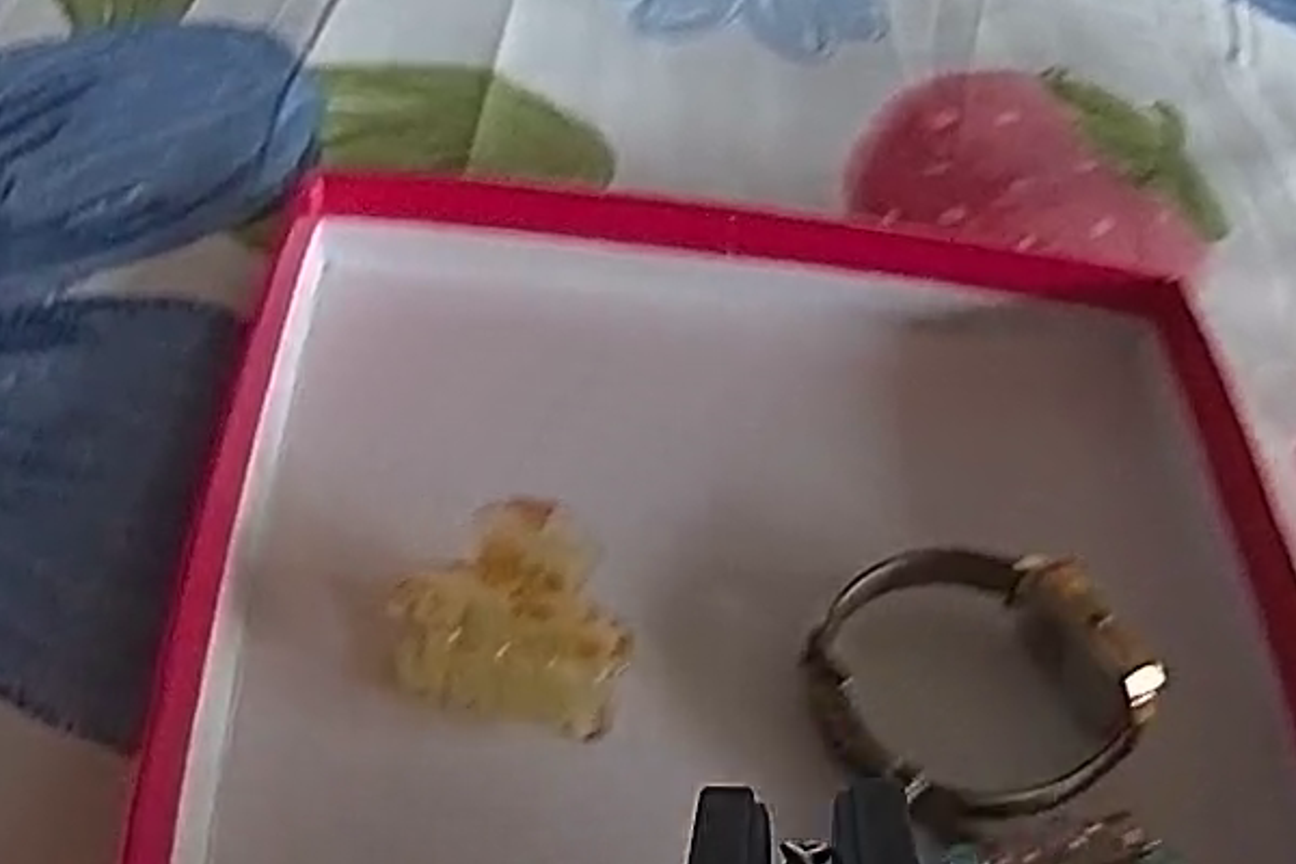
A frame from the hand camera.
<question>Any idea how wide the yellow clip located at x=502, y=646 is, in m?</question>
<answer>0.042 m</answer>
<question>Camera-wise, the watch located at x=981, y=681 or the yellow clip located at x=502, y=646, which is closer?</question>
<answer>the yellow clip</answer>
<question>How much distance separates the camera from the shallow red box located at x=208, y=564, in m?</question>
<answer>0.214 m</answer>
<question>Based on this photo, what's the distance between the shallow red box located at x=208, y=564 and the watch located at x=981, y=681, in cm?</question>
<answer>14.8 cm</answer>
